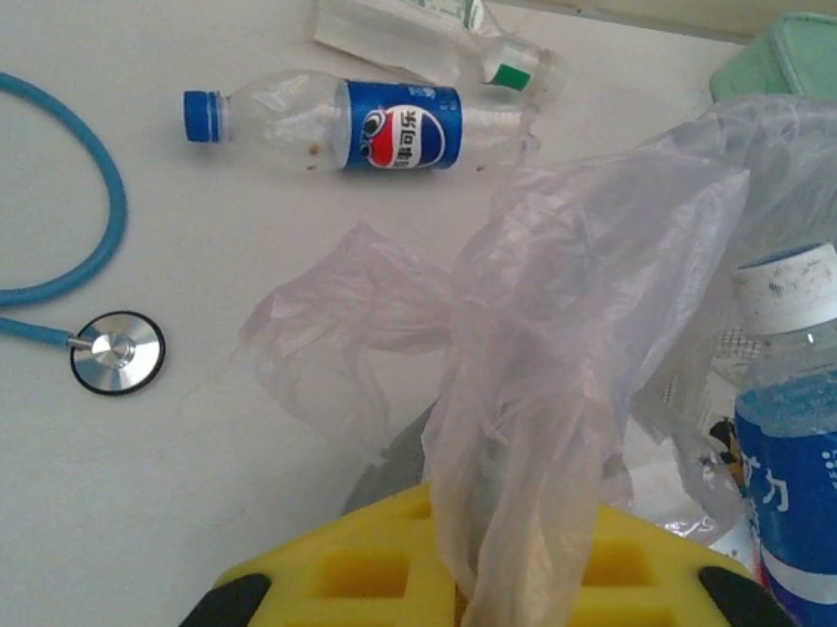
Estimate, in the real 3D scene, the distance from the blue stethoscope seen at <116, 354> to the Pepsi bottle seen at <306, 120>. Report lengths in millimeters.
about 171 mm

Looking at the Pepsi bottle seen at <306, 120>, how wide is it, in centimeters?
about 5.4 cm

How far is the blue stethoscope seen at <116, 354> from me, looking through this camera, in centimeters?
about 31.0 cm

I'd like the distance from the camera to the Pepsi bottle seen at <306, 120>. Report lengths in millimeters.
about 355 mm

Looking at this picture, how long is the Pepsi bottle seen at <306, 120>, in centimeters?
about 23.2 cm

